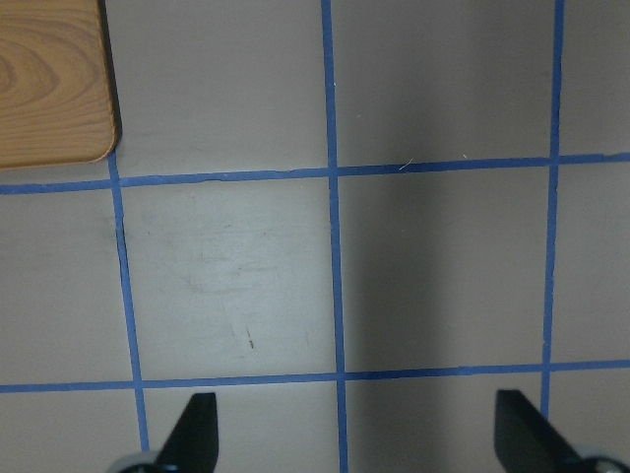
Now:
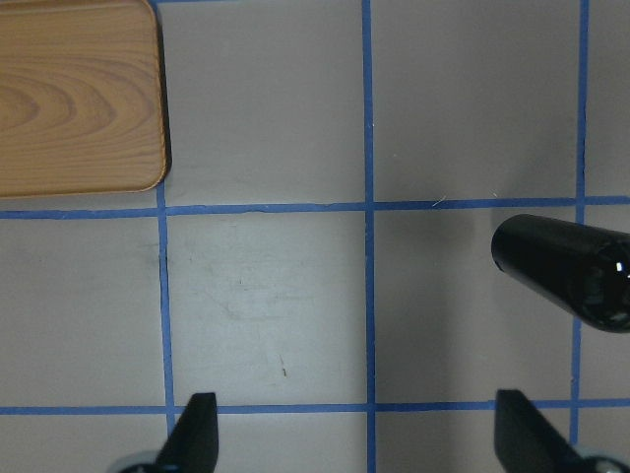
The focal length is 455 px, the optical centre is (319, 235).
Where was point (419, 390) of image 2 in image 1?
[389, 358]
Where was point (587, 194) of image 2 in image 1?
[561, 153]
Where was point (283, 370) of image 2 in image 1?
[250, 342]
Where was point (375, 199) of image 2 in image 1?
[338, 164]
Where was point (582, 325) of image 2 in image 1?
[554, 289]
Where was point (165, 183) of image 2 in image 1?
[117, 153]
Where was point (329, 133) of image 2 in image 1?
[287, 94]
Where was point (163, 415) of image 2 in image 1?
[132, 390]
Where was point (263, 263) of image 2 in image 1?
[224, 234]
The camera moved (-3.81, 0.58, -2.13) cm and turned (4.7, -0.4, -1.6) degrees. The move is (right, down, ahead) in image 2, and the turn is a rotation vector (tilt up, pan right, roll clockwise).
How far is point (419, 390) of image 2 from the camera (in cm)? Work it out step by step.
Same point in image 1: (389, 358)
Lens distortion: small
With the camera's turn undone = (389, 358) rotated by (-4.7, 0.4, 1.6) degrees = (390, 401)
Disparity in x = 390 - 419 = -29 px
Pixels from centre = 390 - 319 = 71 px
Depth = (focal length × move right - pixels from centre × move ahead) / disparity = (455 × (-3.81) - 71 × (-2.13)) / (-29) = (-1733.55 - (-151.23)) / (-29) = -1582.32 / (-29) = 54.6 cm
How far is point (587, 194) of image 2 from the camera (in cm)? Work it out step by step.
Same point in image 1: (561, 153)
Lens distortion: small
With the camera's turn undone = (561, 153) rotated by (-4.7, 0.4, 1.6) degrees = (564, 198)
Disparity in x = 564 - 587 = -23 px
Pixels from centre = 564 - 319 = 245 px
Depth = (focal length × move right - pixels from centre × move ahead) / disparity = (455 × (-3.81) - 245 × (-2.13)) / (-23) = (-1733.55 - (-521.85)) / (-23) = -1211.7 / (-23) = 52.7 cm
